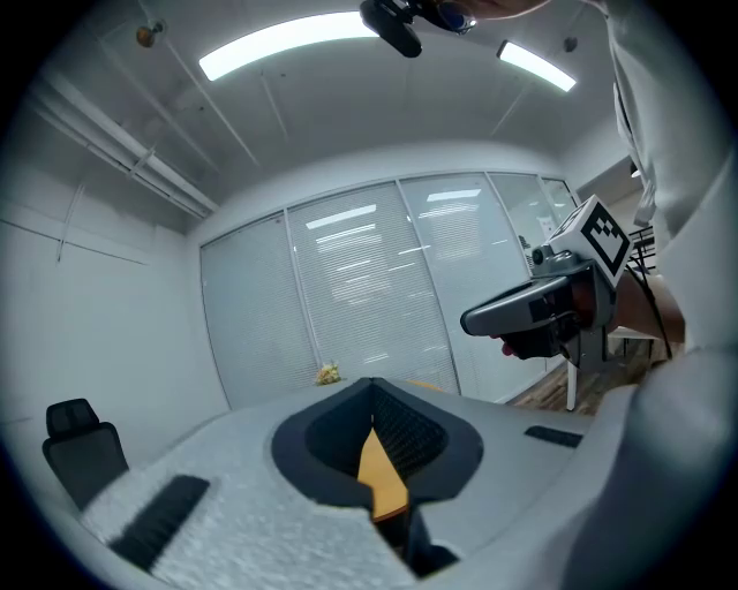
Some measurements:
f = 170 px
**Calculate the distance from the point at (418,261) to the point at (296,358). Answer in m.**
1.30 metres

**What's the z-distance of the point at (296,236) from the camera, in m?**
1.43 metres

**What is the distance between the camera and the point at (430,358), in m?**
1.33 metres

**Say the depth of the point at (418,261). Answer in m.**
1.41 metres

**What's the z-distance of the point at (296,358) from the camera, in m?**
1.34 metres

**The point at (296,236) is how far from the point at (308,166), in m?**
0.82 metres

**Find the depth of the point at (308,166). Answer in m.**
1.51 metres

**At what distance from the camera does the point at (408,164) appear, in m?**
1.52 metres

